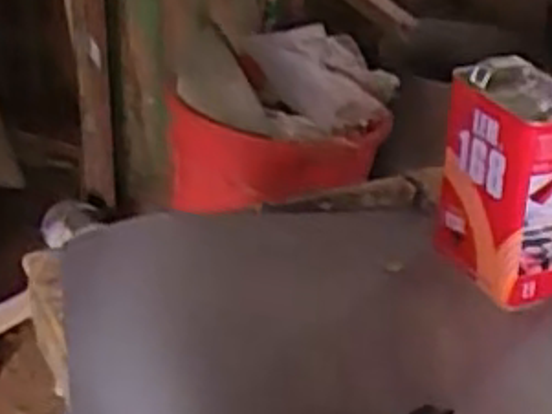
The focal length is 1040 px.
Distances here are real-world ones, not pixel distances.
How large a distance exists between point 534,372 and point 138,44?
1976 mm

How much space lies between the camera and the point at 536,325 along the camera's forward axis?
121.4cm

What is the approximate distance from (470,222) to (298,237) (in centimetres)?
22.8

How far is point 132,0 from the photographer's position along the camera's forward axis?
109.38 inches

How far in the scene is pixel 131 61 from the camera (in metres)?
2.931

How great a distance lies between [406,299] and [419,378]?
0.198 meters

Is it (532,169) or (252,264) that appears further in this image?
(252,264)

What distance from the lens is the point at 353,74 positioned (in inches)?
100.84

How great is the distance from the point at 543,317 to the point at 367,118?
3.939 ft

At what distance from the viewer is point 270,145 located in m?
2.220

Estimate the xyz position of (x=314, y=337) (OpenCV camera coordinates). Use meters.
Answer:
(0.042, 0.142, 1.125)

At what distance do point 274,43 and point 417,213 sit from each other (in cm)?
137.3

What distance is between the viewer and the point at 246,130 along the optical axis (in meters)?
2.260

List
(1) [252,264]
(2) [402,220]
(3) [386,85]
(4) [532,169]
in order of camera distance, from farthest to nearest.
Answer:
(3) [386,85] → (2) [402,220] → (1) [252,264] → (4) [532,169]

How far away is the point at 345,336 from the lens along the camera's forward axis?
1.110 metres

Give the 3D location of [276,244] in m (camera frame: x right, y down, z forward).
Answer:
(0.001, 0.049, 1.340)

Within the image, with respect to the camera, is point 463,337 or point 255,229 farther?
point 255,229

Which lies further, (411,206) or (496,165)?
(411,206)

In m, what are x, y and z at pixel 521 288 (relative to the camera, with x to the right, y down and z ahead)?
(0.298, 0.099, 1.245)

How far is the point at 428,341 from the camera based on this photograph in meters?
1.169

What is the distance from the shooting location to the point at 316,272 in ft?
4.016

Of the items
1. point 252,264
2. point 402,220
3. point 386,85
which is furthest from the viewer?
point 386,85

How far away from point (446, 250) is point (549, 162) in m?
0.231
